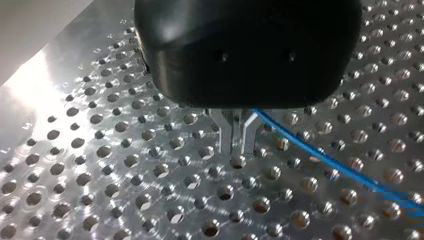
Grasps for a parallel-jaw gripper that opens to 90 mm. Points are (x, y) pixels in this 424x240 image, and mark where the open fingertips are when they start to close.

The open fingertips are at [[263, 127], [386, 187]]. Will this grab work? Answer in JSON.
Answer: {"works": true}

